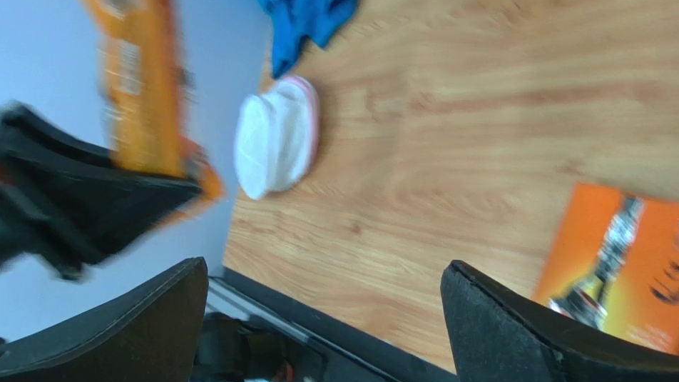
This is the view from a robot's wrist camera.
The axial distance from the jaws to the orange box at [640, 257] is 10 centimeters.
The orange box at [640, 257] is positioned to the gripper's right.
